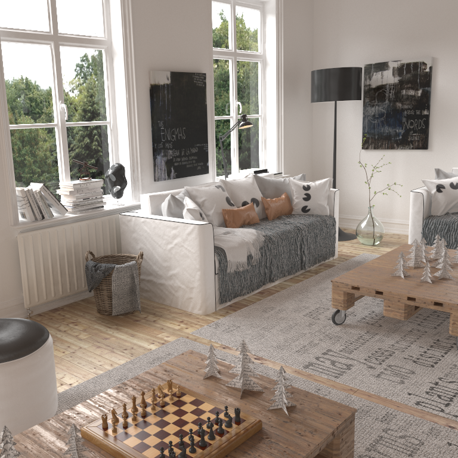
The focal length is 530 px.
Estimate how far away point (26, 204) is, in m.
3.668
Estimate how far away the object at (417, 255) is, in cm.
345.9
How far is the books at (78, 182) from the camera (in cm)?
403.5
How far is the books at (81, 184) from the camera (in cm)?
405.0
